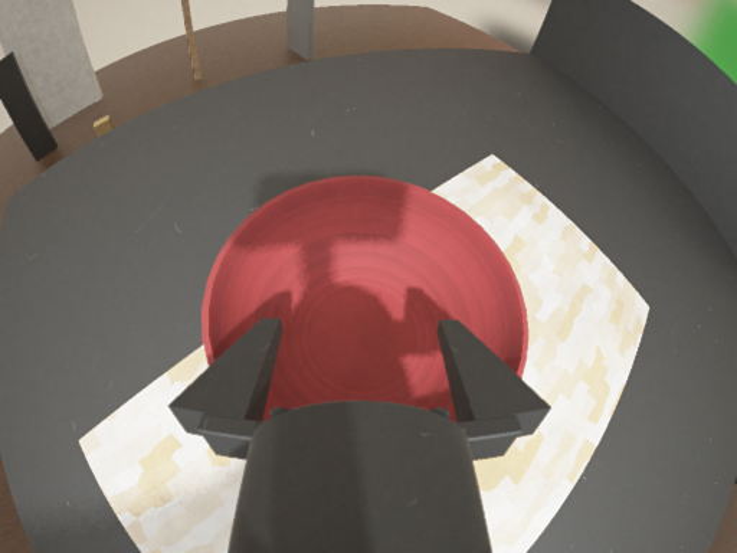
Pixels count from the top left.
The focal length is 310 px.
The bowl at (363, 291) or pixel (469, 95): which one is farther away from the camera?
Answer:
pixel (469, 95)
distance from camera to pixel (536, 337), in cm? Just the number.
Answer:
18.3
Give me the range from the camera to pixel (124, 262). In cm, please. Just the number.
Answer:
17.2
